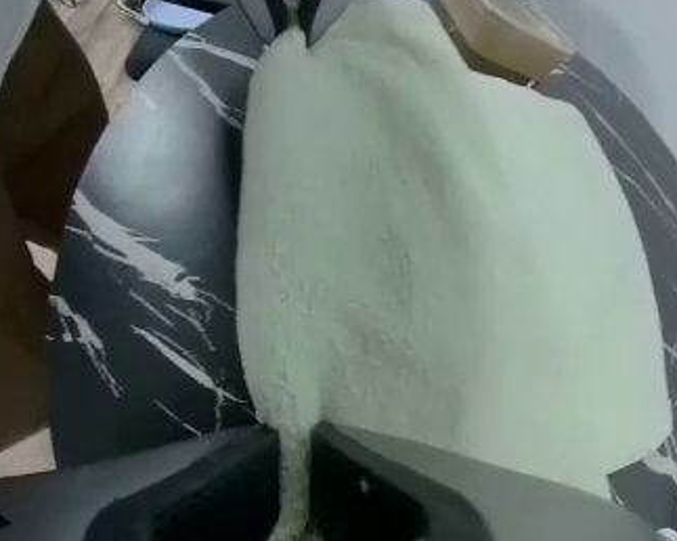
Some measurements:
the towel at pixel (449, 221) further than 21 cm from cam No.
The point at (206, 193) — depth? Round it. 14 cm.
which one is more distant the point at (560, 204) or the point at (334, 179) The point at (560, 204).
